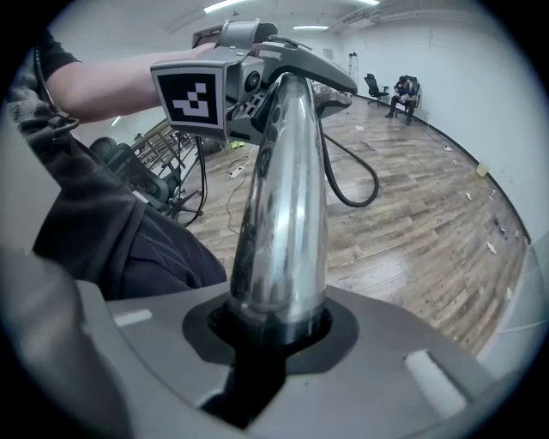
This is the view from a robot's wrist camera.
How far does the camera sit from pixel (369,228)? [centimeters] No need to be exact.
86 cm
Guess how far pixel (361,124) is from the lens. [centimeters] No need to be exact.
194 cm
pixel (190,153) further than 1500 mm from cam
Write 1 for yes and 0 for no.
1
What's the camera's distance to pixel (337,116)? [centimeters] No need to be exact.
239 cm
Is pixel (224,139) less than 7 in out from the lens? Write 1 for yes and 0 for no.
1
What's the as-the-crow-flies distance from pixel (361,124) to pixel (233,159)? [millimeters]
2480 mm
